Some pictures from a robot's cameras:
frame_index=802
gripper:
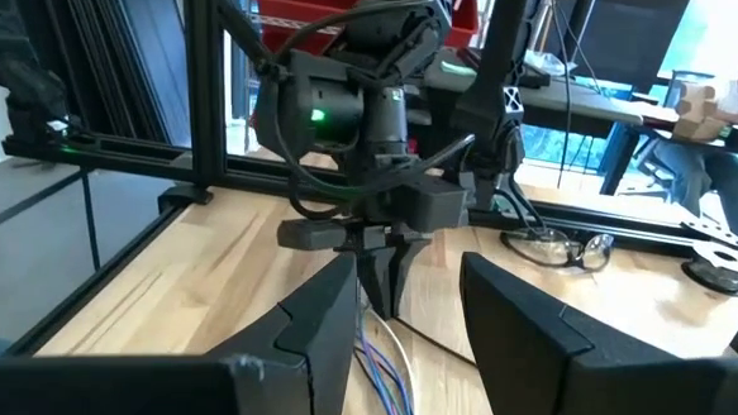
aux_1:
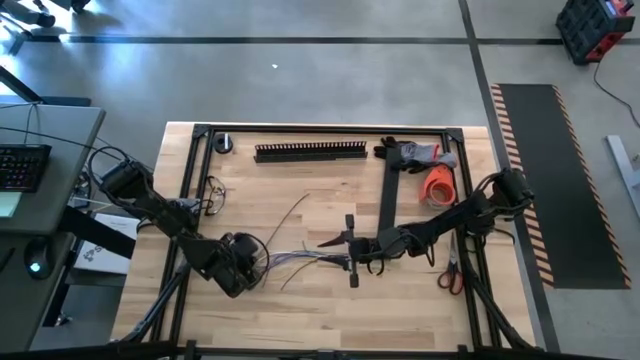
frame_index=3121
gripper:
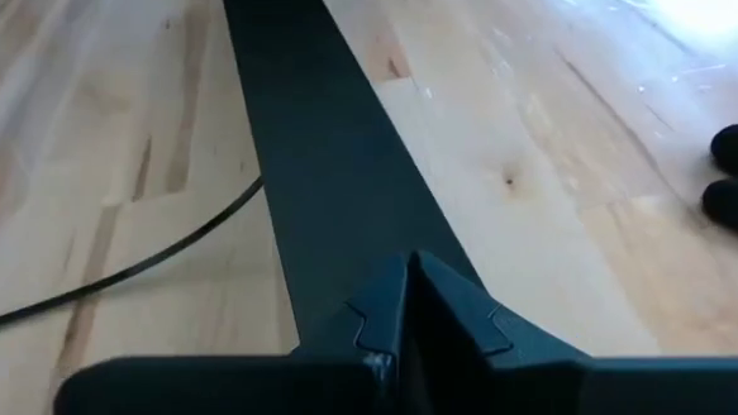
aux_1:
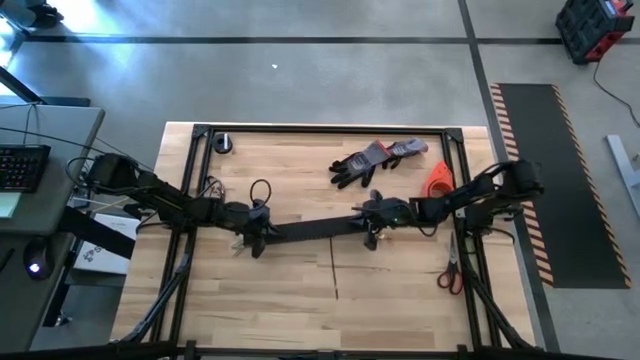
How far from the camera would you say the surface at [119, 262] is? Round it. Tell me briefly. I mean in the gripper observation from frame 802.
0.39 m.
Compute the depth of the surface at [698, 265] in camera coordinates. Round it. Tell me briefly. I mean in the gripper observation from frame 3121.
The depth is 0.15 m.
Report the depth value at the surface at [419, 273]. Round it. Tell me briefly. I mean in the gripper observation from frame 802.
Roughly 0.43 m.
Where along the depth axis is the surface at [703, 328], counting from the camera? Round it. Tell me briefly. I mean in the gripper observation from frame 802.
Maybe 0.41 m.
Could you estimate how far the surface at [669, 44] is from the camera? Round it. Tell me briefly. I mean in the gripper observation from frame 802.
About 2.90 m.
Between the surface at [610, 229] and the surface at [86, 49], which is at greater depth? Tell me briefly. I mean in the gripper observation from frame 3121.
The surface at [86, 49], it's more distant.
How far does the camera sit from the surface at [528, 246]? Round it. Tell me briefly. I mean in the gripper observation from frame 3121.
Its depth is about 0.16 m.
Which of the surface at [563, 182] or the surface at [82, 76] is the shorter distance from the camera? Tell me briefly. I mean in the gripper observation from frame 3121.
I'd say the surface at [563, 182].
